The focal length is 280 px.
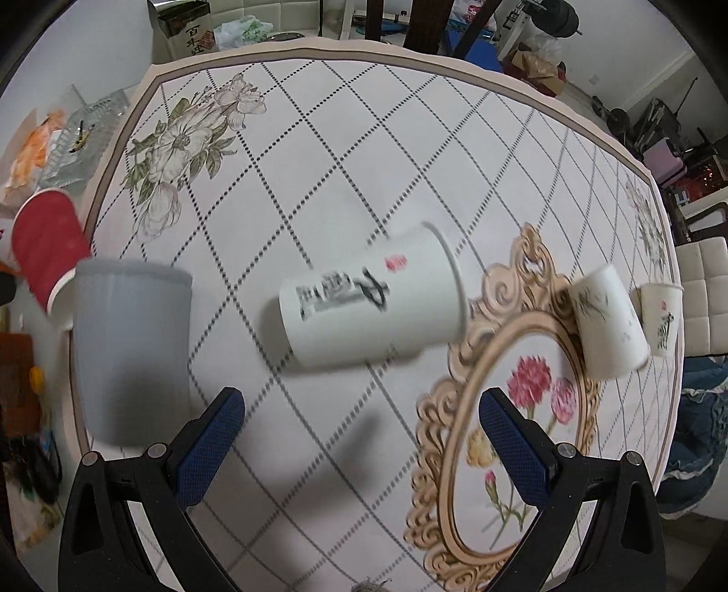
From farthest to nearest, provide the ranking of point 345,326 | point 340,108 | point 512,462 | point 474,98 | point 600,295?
point 474,98, point 340,108, point 600,295, point 345,326, point 512,462

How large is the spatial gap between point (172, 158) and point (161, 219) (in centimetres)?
6.6

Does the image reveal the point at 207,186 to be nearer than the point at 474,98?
Yes

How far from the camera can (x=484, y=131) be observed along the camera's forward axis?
23.0cm

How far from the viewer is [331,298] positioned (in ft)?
0.444

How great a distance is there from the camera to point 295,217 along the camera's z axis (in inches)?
7.77

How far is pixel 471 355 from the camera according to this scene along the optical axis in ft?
0.662

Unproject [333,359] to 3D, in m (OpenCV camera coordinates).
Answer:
(-0.015, 0.027, 0.149)

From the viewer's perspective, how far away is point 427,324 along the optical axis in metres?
0.136

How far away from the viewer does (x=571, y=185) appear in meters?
0.240

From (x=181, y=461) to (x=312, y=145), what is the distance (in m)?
0.233

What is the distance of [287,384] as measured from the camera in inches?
7.28

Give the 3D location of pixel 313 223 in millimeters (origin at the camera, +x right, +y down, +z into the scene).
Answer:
(-36, -63, 198)

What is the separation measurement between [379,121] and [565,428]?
0.346 m

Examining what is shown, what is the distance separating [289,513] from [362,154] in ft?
0.977

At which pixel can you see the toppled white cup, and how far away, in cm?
(371,297), 13.3 cm

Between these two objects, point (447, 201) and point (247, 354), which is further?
point (447, 201)

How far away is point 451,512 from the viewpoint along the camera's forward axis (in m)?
0.186
